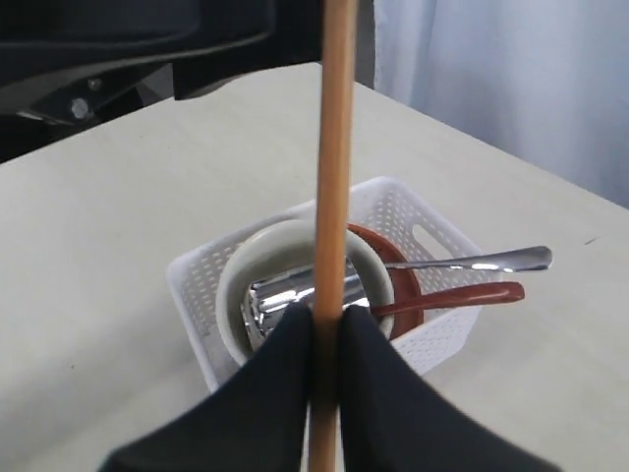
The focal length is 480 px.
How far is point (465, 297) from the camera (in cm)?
31.9
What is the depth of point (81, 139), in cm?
65.5
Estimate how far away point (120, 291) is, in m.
0.460
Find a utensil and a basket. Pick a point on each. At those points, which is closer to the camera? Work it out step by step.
Utensil: pixel (494, 292), depth ≈ 31.6 cm
Basket: pixel (383, 206), depth ≈ 44.7 cm
Depths: 31.6 < 44.7
Closer to the camera: utensil
